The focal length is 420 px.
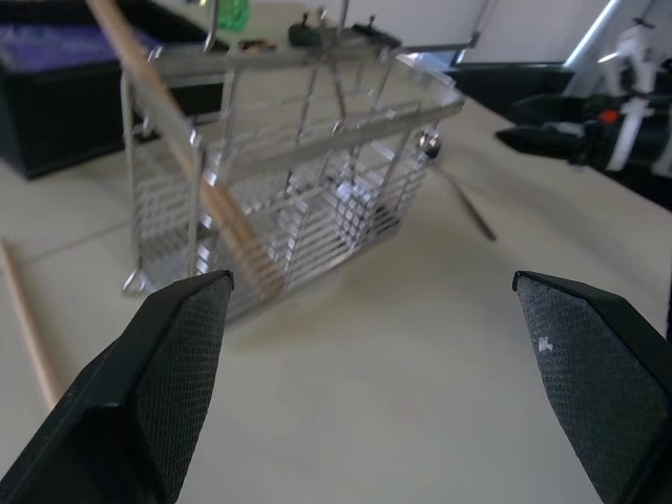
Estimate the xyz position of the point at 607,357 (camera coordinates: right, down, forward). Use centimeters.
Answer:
(4.5, 1.7, 6.9)

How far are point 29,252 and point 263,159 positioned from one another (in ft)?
0.638

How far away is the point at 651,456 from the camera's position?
60mm

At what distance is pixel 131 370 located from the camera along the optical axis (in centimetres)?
6.0

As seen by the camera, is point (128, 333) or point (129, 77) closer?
point (128, 333)

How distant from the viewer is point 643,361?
6.2 centimetres

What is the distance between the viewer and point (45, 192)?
0.308 meters

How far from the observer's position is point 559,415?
8.5 cm

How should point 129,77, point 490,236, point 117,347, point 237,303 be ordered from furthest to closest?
1. point 490,236
2. point 237,303
3. point 129,77
4. point 117,347

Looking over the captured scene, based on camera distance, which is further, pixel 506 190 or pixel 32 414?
pixel 506 190

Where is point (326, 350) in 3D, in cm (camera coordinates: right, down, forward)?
(-0.8, 6.5, 27.9)

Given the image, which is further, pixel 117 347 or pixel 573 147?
pixel 573 147

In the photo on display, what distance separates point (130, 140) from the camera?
8.27 inches

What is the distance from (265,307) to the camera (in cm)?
29.0

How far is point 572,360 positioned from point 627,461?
0.019 meters

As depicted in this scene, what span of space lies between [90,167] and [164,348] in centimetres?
33.6

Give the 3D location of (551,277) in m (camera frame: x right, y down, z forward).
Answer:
(0.049, 0.006, 0.096)

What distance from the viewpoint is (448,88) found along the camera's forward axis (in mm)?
293

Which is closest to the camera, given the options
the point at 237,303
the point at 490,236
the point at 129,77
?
the point at 129,77

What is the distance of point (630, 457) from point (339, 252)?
282 millimetres

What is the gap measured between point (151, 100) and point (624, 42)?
1.115ft

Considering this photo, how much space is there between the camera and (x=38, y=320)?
0.237 metres

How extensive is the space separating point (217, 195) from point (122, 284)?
10.3 centimetres
